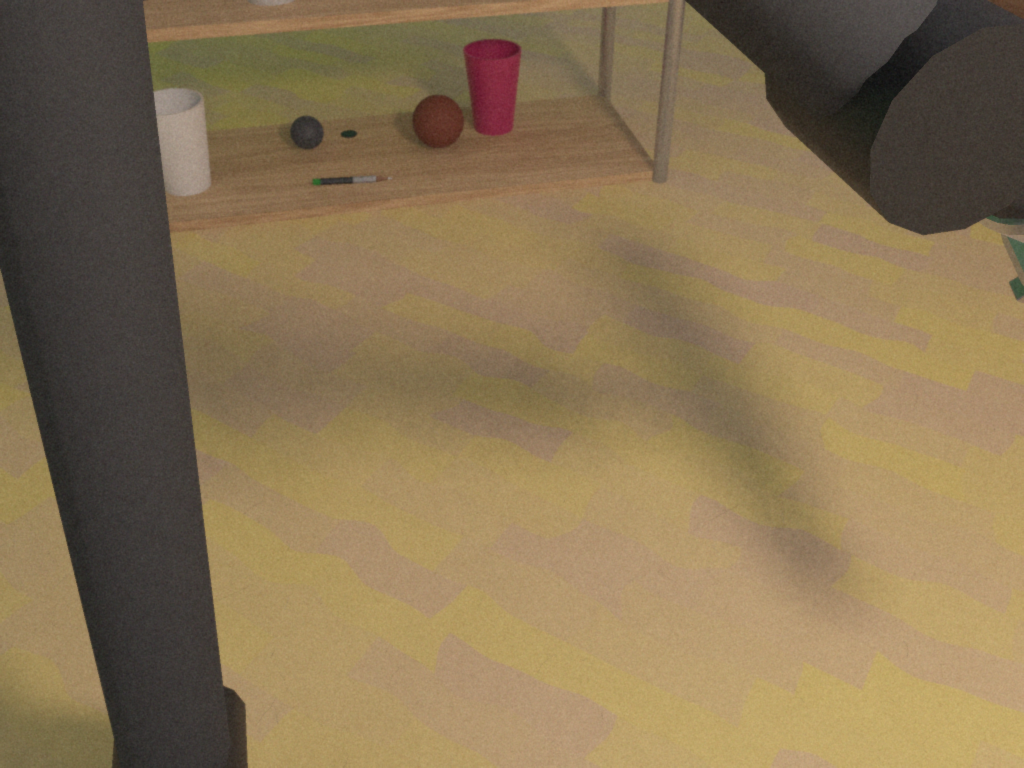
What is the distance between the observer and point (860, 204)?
1.185 metres

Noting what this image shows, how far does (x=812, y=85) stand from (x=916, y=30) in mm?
30

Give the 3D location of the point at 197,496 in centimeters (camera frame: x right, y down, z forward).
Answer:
(-11.9, 4.2, 37.1)

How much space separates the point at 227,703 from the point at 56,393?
0.811 feet

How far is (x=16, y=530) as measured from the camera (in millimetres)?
780

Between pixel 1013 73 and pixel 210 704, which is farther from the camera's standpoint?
pixel 210 704

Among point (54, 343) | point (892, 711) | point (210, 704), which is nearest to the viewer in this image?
point (54, 343)

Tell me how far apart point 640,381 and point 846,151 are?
24.96 inches

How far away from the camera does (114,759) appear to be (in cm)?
47.6

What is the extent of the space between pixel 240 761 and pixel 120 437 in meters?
0.233

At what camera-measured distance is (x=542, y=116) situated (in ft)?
4.448

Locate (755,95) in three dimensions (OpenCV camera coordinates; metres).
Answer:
(0.357, -0.423, 1.441)

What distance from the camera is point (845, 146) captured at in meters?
0.292

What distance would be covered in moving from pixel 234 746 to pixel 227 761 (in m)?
0.011

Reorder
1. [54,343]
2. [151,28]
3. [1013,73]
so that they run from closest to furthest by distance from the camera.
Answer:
1. [1013,73]
2. [54,343]
3. [151,28]

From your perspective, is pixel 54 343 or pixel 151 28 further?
pixel 151 28

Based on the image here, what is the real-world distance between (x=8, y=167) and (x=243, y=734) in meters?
0.334

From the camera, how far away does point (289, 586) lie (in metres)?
0.735

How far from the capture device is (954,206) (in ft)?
0.977

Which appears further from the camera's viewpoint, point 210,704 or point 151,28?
point 151,28

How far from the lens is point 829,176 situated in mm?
1242

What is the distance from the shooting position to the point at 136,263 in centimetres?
29.0

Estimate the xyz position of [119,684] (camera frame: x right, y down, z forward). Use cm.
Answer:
(-16.0, 12.2, 40.0)
